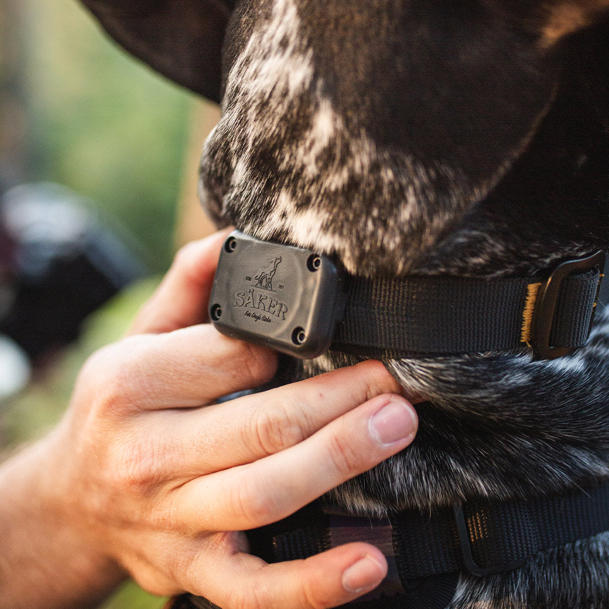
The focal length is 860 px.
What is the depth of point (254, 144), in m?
0.287
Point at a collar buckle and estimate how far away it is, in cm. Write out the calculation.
Pixel: (552, 301)
Opposite edges: (533, 354), (600, 251)
Span in pixels = √((600 - 533)² + (354 - 251)²) = 123 px
True span ≈ 4.0 cm
Distance from the camera = focal length · true span / span in pixels = 860 · 4.0 / 123 = 28.0 cm
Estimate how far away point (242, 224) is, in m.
0.302
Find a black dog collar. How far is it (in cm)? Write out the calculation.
Pixel: (395, 307)
Opposite edges: (212, 298), (593, 316)
Span in pixels = √((593 - 212)² + (316 - 298)²) = 381 px
True span ≈ 12.3 cm
Distance from the camera = focal length · true span / span in pixels = 860 · 12.3 / 381 = 27.8 cm
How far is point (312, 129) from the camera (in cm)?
26.4
